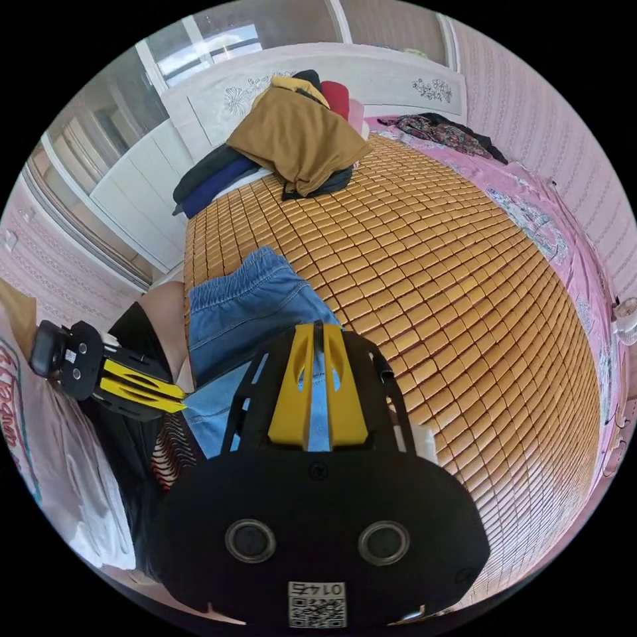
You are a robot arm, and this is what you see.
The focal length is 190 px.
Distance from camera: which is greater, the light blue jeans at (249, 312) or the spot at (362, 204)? The spot at (362, 204).
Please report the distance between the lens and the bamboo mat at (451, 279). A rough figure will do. 29 cm.
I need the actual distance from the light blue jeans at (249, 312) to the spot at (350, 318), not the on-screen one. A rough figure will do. 16 cm.
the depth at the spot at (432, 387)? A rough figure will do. 24 cm.
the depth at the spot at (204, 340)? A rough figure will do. 28 cm.
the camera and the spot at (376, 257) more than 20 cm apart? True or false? True.
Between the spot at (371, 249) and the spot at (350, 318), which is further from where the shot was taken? The spot at (371, 249).
